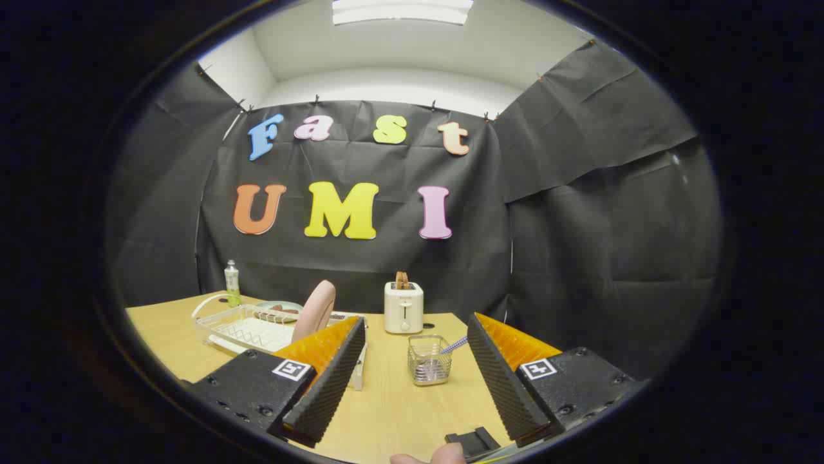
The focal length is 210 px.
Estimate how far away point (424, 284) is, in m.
0.96
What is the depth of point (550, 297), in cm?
71.4
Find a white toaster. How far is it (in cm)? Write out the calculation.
Location: (402, 300)
Opposite edges: (384, 307), (423, 307)
Apparent size = 423 - 384 = 39 px
Real size ~ 11.8 cm
Distance from the camera = focal length * real size / apparent size = 210 * 11.8 / 39 = 63.5 cm
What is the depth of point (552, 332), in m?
0.64
